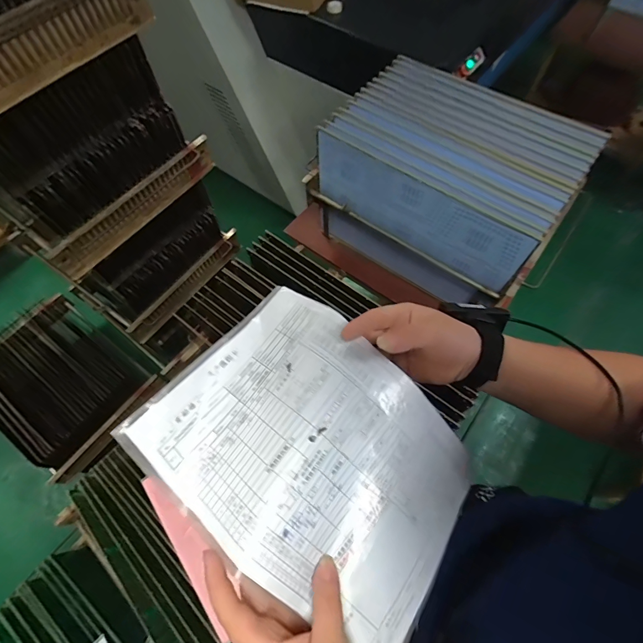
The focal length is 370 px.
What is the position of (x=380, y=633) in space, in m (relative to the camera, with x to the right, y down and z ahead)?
(0.047, 0.244, 0.289)

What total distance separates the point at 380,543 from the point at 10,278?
2.06 metres

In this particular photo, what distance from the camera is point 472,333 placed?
0.37 m

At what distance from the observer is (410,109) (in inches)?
33.57

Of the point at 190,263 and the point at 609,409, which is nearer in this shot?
the point at 609,409

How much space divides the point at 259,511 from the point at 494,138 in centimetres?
84.3

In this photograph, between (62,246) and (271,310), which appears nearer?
(271,310)

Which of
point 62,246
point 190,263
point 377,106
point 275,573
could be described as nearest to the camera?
point 275,573

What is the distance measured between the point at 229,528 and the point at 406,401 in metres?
0.18

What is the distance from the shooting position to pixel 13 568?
1.22 m

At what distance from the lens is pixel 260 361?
0.36m

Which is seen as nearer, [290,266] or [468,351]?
[468,351]

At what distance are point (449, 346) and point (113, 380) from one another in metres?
1.17

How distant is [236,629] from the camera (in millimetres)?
255

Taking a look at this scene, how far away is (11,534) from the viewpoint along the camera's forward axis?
1.27 metres

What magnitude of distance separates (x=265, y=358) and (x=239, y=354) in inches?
1.19

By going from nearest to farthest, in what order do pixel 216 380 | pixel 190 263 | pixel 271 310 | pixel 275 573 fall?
pixel 275 573 < pixel 216 380 < pixel 271 310 < pixel 190 263

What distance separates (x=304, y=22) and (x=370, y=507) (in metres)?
1.35

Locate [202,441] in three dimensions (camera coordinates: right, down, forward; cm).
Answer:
(-10.6, 10.7, 32.9)

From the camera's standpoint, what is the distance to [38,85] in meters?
0.56

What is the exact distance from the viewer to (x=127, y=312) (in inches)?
38.66

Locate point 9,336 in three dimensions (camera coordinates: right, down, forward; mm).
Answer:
(-1058, 52, 1252)

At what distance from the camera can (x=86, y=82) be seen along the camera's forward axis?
0.61 meters
